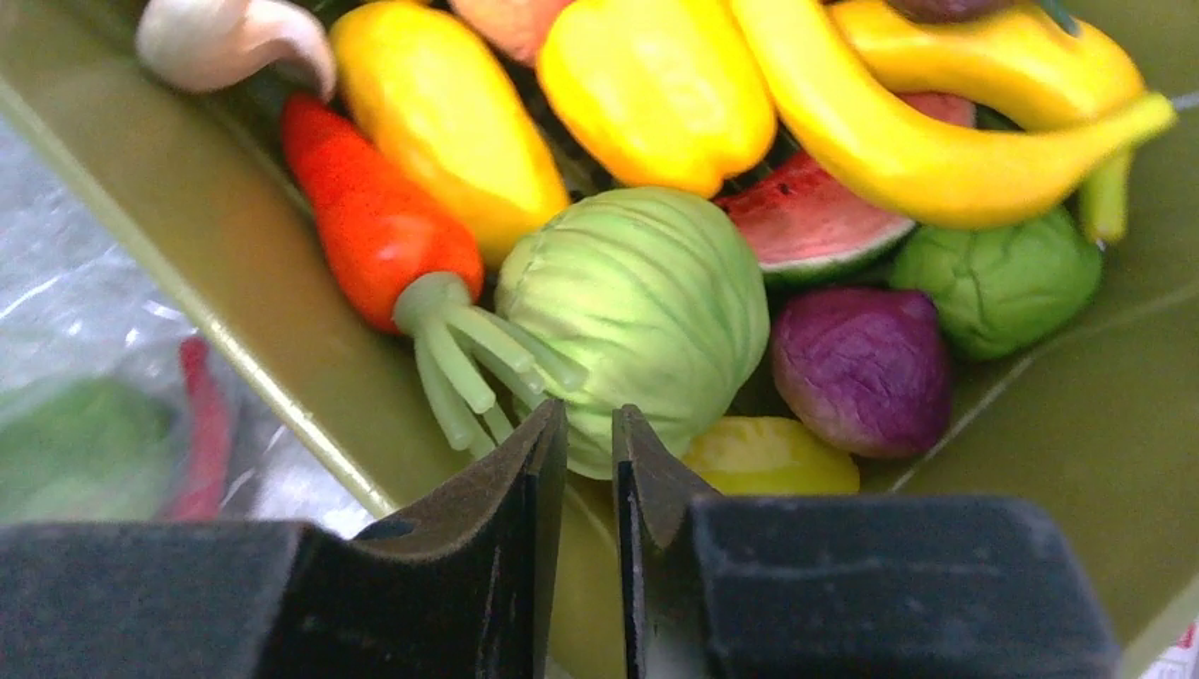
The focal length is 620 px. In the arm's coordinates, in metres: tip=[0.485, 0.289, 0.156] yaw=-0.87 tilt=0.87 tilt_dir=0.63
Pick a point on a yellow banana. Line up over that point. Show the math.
Yellow banana: pixel (942, 173)
Going straight down, the gripper lands at: (584, 404)
Gap right in the picture ~ 0.108 m
Gap up in the picture ~ 0.067 m
Picture right, in the arm's axes = (cos(yaw), sin(yaw)) = (cos(-0.87), sin(-0.87)) = (0.645, -0.764)
Picture up, in the arm's axes = (-sin(yaw), cos(yaw)) = (0.764, 0.645)
Move = gap right * picture right + gap up * picture up = 0.108 * (0.645, -0.764) + 0.067 * (0.764, 0.645) = (0.121, -0.039) m
Target = tip + move = (0.485, 0.289) + (0.121, -0.039) = (0.606, 0.250) m
Distance to move = sqrt(0.121**2 + (-0.039)**2) = 0.127 m
Already lined up (within 0.02 m)? 0.127 >= 0.02, so no
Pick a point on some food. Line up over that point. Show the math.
Food: pixel (631, 286)
Going straight down, the gripper lands at: (584, 404)
Gap right in the picture ~ 0.014 m
Gap up in the picture ~ 0.033 m
Picture right, in the arm's axes = (cos(yaw), sin(yaw)) = (cos(-0.87), sin(-0.87)) = (0.645, -0.764)
Picture up, in the arm's axes = (-sin(yaw), cos(yaw)) = (0.764, 0.645)
Move = gap right * picture right + gap up * picture up = 0.014 * (0.645, -0.764) + 0.033 * (0.764, 0.645) = (0.034, 0.011) m
Target = tip + move = (0.485, 0.289) + (0.034, 0.011) = (0.519, 0.300) m
Distance to move = sqrt(0.034**2 + 0.011**2) = 0.036 m
Already lined up (within 0.02 m)? 0.036 >= 0.02, so no
